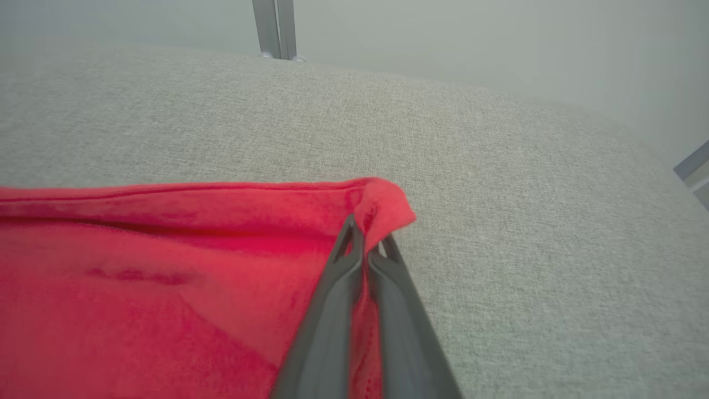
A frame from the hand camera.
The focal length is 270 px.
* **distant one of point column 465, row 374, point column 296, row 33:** Point column 296, row 33
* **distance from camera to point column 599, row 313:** 5.4 inches
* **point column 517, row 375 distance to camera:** 4.6 inches
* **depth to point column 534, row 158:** 8.4 inches
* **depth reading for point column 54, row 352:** 3.9 inches
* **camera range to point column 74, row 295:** 4.3 inches
